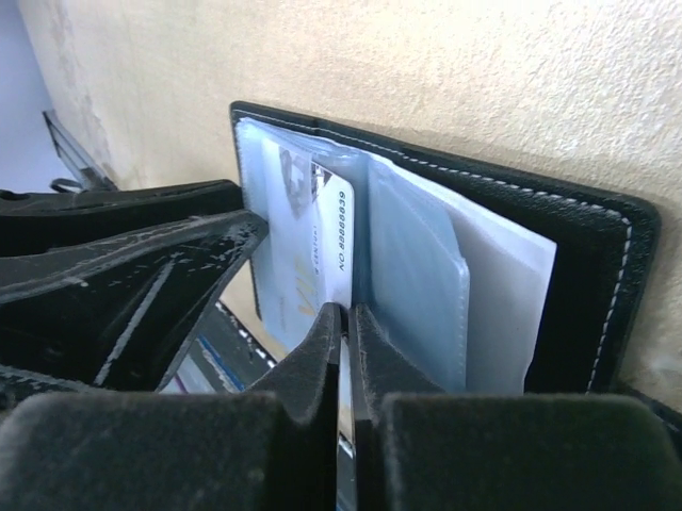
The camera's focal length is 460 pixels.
nearer to lens (the spot at (157, 382) / the spot at (225, 120)): the spot at (157, 382)
camera distance difference the pale VIP card at (301, 245) vs the spot at (387, 67): 4.2cm
far object the spot at (655, 144) vs the spot at (145, 320): the spot at (145, 320)
